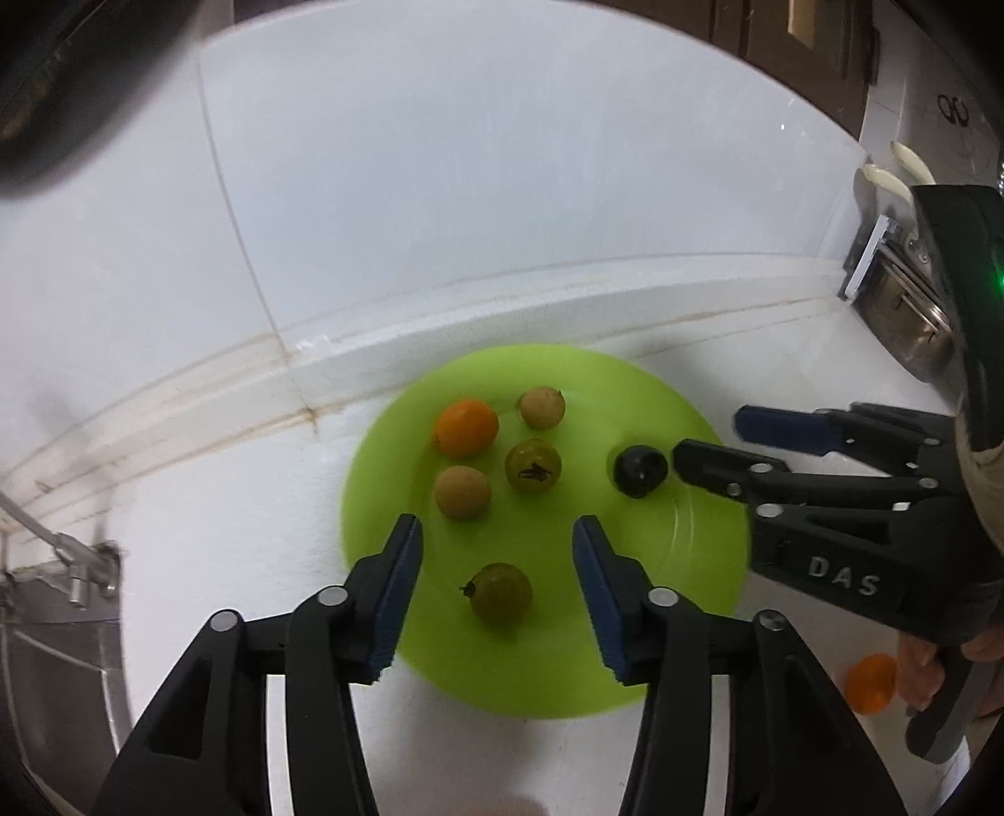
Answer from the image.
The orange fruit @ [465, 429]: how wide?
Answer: 3.6 centimetres.
